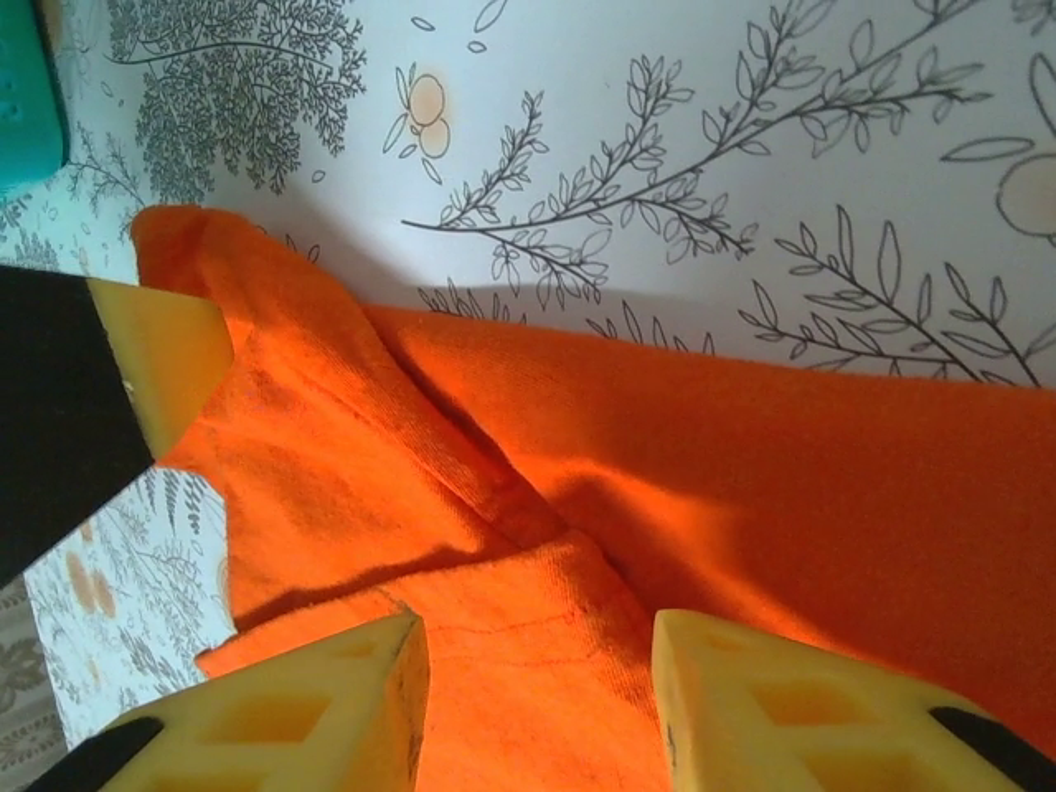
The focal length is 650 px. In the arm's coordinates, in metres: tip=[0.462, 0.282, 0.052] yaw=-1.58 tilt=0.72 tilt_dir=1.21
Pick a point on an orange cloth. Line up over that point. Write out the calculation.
Orange cloth: pixel (540, 487)
Where the gripper would land: (625, 579)
Error right in the picture ≈ -0.018 m
Error up in the picture ≈ 0.013 m
Picture right, in the arm's axes = (cos(yaw), sin(yaw)) = (cos(-1.58), sin(-1.58)) = (-0.009, -1.000)
Picture up, in the arm's axes = (-sin(yaw), cos(yaw)) = (1.000, -0.009)
Move = error right · picture right + error up · picture up = -0.018 · (-0.009, -1.000) + 0.013 · (1.000, -0.009) = (0.013, 0.018) m
Goal = tip + move = (0.462, 0.282) + (0.013, 0.018) = (0.475, 0.300) m
Length of the move = √(0.013² + 0.018²) = 0.022 m
Already lined up (within 0.02 m)? 0.022 ≥ 0.02, so no
